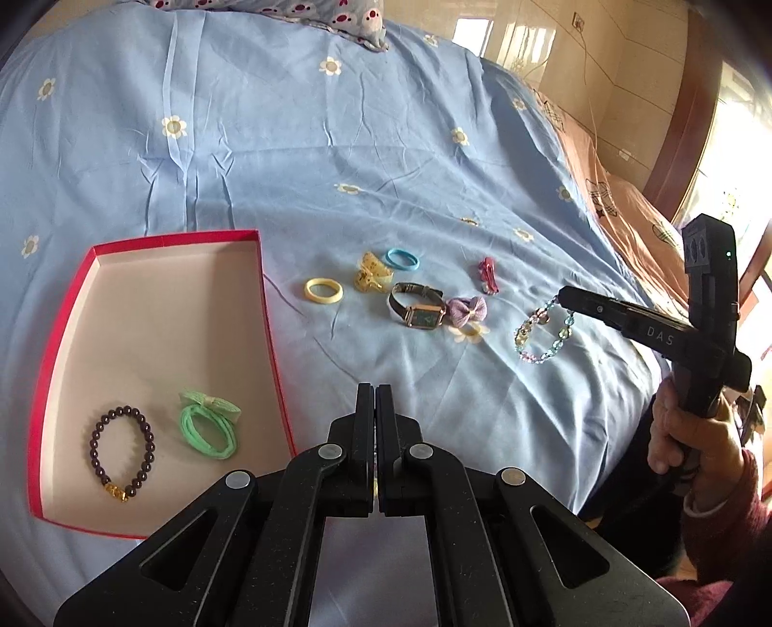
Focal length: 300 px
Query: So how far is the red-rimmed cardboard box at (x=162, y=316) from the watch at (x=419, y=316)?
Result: 247mm
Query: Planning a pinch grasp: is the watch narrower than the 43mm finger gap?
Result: no
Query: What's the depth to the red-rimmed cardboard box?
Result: 226mm
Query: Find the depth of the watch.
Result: 285mm
